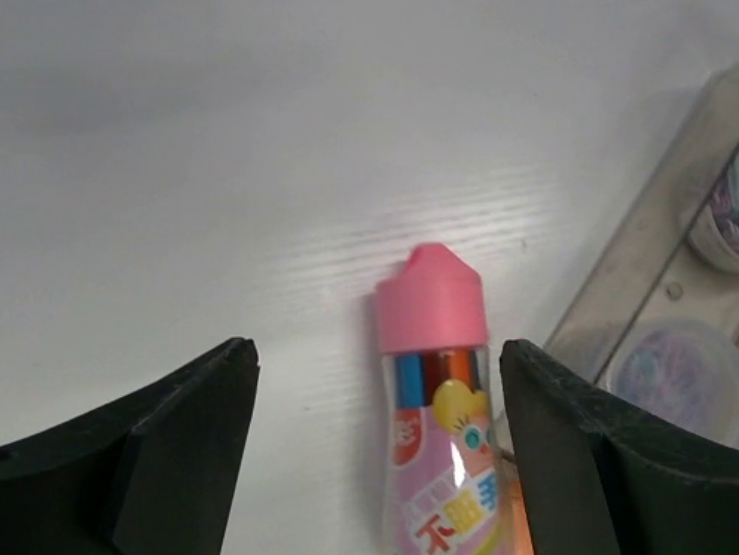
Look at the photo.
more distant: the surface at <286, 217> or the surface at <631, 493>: The surface at <286, 217>.
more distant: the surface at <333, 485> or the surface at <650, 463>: The surface at <333, 485>.
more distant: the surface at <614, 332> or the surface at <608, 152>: The surface at <608, 152>.
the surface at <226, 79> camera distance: 25 centimeters.
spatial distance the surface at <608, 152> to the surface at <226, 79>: 17 centimeters.
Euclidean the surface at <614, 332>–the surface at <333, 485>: 12 centimeters.
